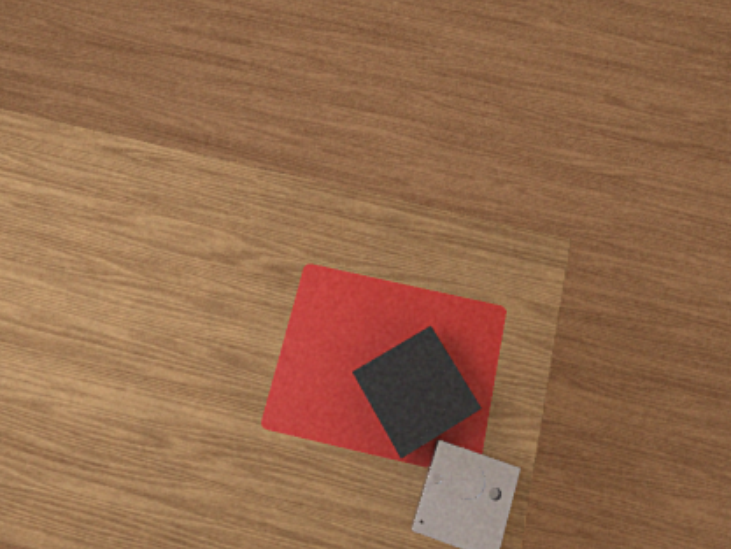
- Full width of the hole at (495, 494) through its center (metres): 0.02 m
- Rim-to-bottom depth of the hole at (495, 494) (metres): 0.02 m
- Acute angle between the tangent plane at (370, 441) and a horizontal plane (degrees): 0°
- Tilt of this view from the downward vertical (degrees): 15°
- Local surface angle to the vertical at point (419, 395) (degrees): 90°
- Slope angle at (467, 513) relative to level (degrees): 0°
